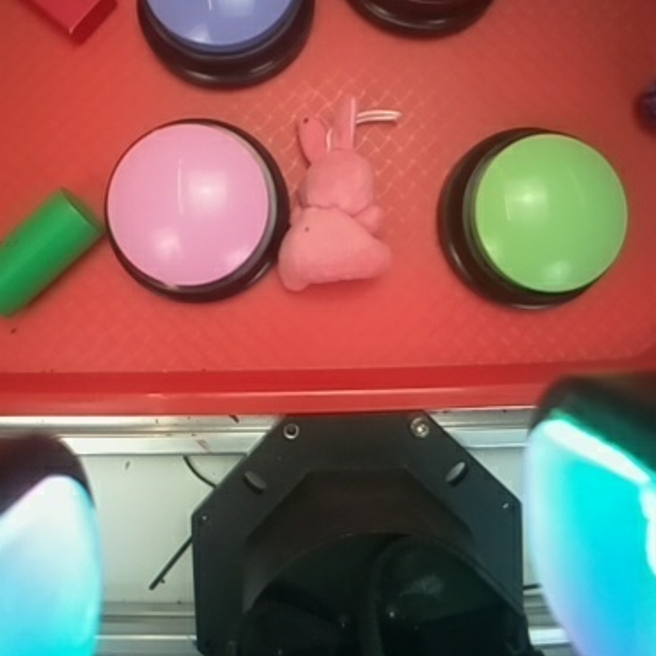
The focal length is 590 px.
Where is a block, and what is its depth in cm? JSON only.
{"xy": [34, 252], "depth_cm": 25.6}
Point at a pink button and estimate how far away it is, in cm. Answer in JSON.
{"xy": [197, 204], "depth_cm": 24.8}
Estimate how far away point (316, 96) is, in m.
0.292
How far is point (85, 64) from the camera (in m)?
0.291
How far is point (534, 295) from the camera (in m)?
0.267
